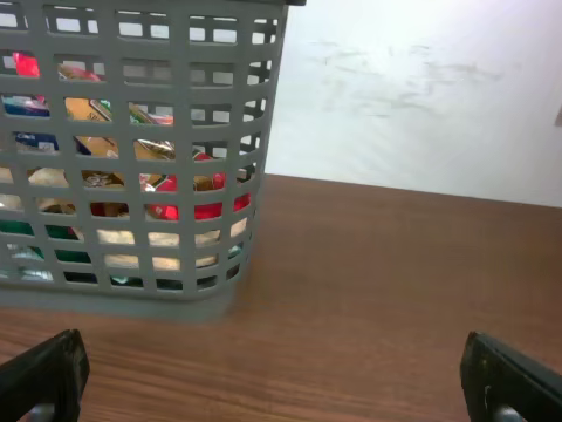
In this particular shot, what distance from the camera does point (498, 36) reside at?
501 mm

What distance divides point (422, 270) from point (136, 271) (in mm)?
301

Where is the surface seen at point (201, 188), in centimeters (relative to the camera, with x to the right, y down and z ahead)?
(-5.4, -1.5, 25.8)

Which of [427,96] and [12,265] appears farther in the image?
[427,96]

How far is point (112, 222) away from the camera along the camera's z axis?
259 millimetres

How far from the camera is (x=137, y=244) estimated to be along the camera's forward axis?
0.271m

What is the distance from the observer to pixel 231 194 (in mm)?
261

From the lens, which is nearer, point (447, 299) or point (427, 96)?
point (447, 299)

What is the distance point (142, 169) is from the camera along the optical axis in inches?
9.30

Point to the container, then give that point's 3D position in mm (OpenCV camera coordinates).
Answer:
(80, 287), at (-161, 62, 301)

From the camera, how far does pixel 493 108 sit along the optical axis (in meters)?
0.545

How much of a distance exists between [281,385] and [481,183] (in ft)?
1.581

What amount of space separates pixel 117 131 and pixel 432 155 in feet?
1.624

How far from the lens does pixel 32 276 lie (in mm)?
300

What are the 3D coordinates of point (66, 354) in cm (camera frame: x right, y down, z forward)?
(-4.9, 3.3, 8.5)

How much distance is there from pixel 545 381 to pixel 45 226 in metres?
0.291

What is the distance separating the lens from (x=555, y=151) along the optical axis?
1.855 feet

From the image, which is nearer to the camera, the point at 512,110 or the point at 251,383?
the point at 251,383
